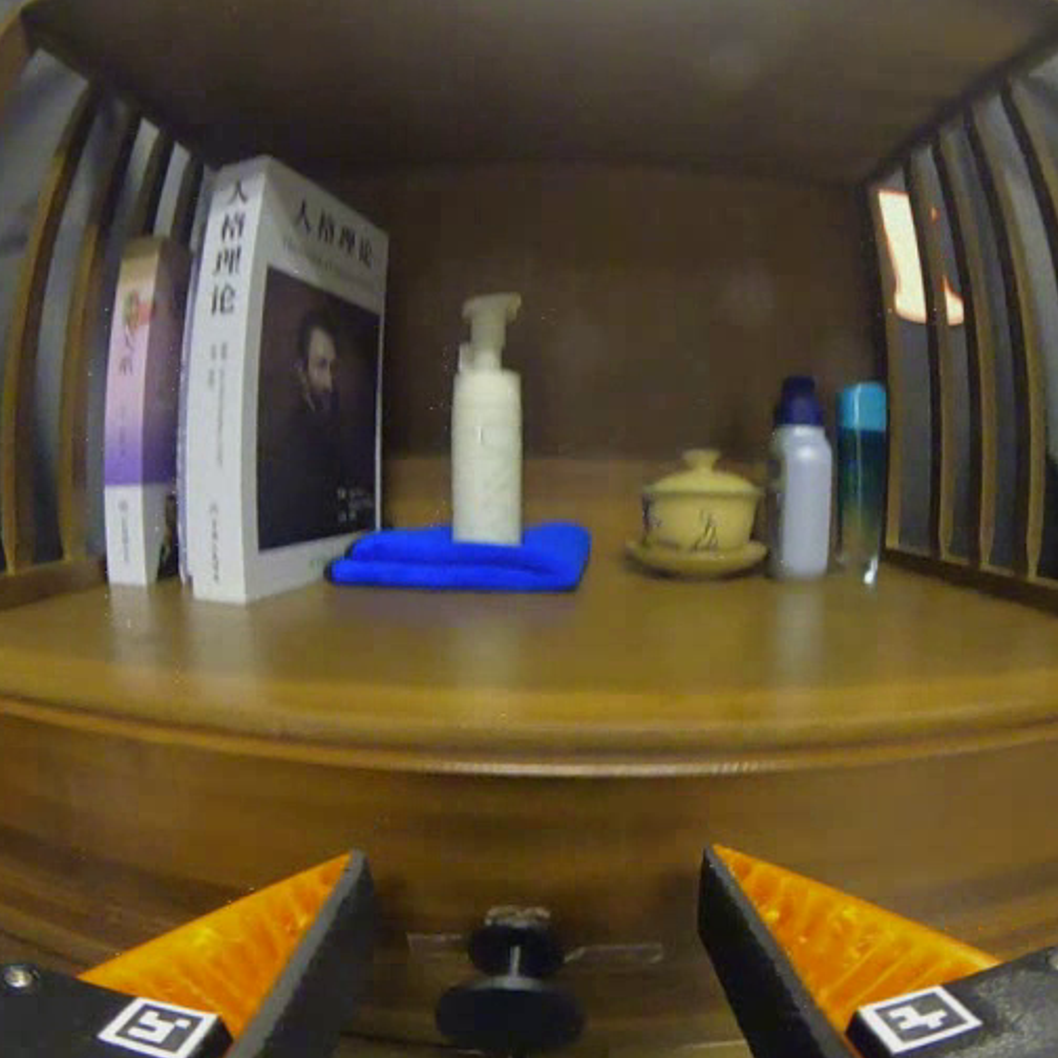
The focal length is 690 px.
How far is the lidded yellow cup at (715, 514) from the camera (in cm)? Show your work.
Real span: about 7.2 cm
Edges: (641, 514), (760, 514)
Span in pixels = 760 - 641 = 119 px
Distance from the camera = focal length * real span / span in pixels = 690 * 7.2 / 119 = 41.7 cm
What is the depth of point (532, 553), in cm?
36.6
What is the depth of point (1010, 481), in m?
0.34
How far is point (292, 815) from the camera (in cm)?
17.0
